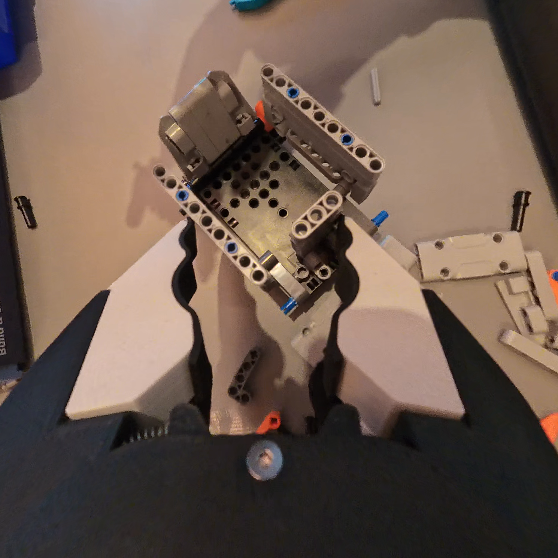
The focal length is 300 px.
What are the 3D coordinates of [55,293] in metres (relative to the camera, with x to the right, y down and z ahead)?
(-0.154, 0.009, 0.204)

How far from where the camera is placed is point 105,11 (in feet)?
0.70

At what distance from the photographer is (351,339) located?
0.252 feet

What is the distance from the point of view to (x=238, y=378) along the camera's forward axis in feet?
0.62

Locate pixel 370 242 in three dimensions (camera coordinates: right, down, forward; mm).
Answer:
(33, -14, 111)

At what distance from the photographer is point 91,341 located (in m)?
0.07

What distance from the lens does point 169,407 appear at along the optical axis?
2.78 inches

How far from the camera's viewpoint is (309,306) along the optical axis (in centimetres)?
18.4

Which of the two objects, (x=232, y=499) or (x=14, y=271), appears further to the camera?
(x=14, y=271)

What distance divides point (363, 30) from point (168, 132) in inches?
6.71

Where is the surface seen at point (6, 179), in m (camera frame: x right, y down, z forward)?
(-0.204, -0.075, 0.211)

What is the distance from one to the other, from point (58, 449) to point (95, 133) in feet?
0.75

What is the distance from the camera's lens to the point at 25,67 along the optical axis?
0.706ft

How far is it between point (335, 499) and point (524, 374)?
0.604ft

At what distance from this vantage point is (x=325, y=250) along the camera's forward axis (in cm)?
14.8

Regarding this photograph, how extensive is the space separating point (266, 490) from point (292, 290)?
9.2cm

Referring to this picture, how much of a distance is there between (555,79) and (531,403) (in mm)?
184

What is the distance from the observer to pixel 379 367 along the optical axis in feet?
0.23

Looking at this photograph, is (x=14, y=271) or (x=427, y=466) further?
(x=14, y=271)

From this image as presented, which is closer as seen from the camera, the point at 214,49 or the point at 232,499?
the point at 232,499

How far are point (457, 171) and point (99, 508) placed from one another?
22.2 cm
